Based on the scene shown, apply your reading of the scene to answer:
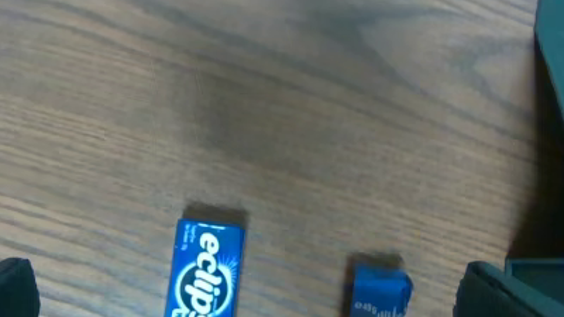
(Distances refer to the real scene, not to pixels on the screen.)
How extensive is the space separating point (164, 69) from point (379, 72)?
0.15 meters

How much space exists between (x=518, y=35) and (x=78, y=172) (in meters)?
0.32

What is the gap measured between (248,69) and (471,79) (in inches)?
6.03

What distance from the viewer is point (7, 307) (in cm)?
8.3

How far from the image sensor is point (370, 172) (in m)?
0.30

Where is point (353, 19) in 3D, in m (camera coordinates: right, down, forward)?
(0.050, -0.099, 0.322)

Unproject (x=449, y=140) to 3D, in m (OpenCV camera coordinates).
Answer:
(0.109, -0.013, 0.311)

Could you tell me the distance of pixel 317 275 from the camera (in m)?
0.28

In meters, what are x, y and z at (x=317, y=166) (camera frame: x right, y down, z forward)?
(0.022, 0.005, 0.298)

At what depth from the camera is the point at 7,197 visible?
0.27 m

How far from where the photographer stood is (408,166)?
1.000 feet

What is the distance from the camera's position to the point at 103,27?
0.985 feet

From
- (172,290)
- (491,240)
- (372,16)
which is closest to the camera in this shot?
(172,290)

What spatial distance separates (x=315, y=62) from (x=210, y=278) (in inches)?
6.14

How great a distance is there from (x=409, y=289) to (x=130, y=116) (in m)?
0.20

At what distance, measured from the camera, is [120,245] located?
10.81 inches

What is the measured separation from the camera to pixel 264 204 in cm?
28.9

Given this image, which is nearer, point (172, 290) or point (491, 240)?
point (172, 290)

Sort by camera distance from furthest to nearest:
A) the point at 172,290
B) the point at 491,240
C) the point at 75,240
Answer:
the point at 491,240
the point at 75,240
the point at 172,290

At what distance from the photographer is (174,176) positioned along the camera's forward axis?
0.29 meters

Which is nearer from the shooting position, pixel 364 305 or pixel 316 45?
pixel 364 305

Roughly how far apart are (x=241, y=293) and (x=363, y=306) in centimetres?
7.0

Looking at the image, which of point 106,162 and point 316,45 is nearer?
point 106,162
